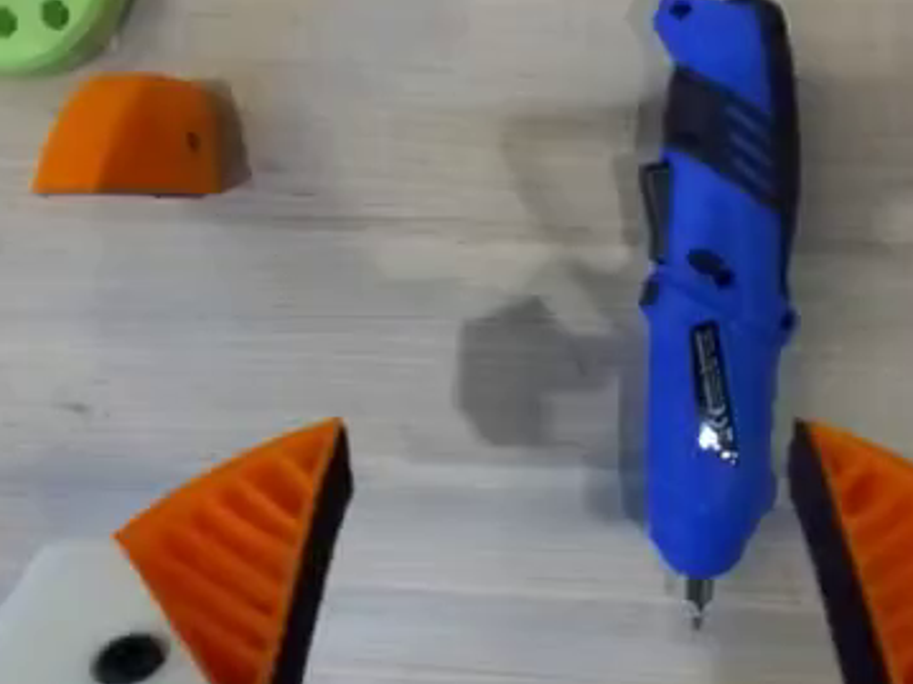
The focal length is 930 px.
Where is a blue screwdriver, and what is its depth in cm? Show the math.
Location: (723, 174)
Edge pixels: (644, 310), (792, 310)
Size in pixels = 792 - 644 = 148 px
True size ~ 5.1 cm
Distance = focal length * true size / size in pixels = 930 * 5.1 / 148 = 32.0 cm
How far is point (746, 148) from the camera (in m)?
0.307
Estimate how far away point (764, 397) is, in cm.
32.7
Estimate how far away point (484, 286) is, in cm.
35.7
